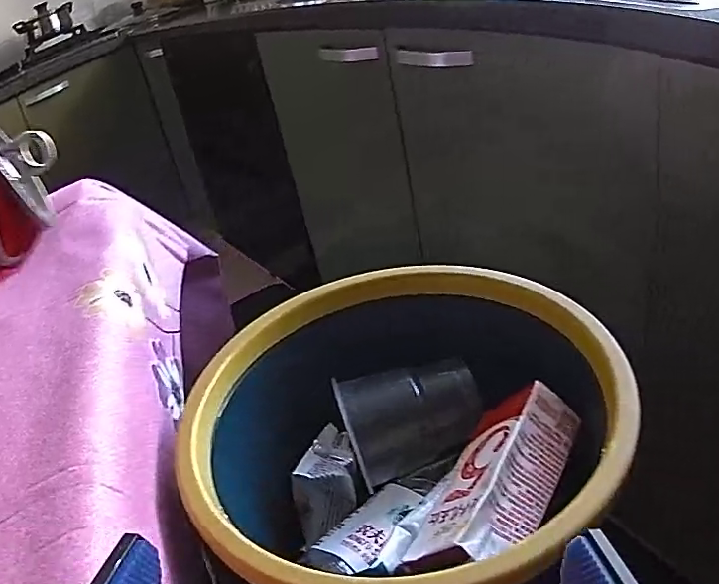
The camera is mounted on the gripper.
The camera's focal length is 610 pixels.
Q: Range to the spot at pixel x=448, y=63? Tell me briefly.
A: 68.4 cm or so.
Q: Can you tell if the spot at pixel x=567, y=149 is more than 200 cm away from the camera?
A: No.
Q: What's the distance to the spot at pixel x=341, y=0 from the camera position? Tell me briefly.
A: About 81.1 cm from the camera.
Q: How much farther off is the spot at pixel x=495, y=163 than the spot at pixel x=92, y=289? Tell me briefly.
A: It's 35.5 cm deeper.
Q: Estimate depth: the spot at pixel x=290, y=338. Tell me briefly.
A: Close to 37.9 cm.
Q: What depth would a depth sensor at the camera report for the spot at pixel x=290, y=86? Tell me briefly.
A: About 105.4 cm.
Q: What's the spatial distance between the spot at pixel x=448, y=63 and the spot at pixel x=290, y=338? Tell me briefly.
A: approx 45.2 cm
